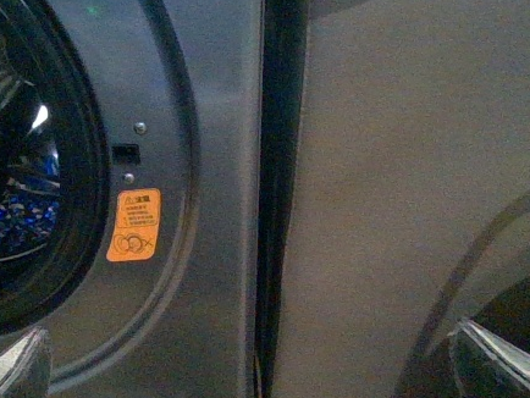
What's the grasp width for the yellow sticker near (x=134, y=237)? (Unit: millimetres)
about 30 millimetres

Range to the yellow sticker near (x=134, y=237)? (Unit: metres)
about 0.358 metres

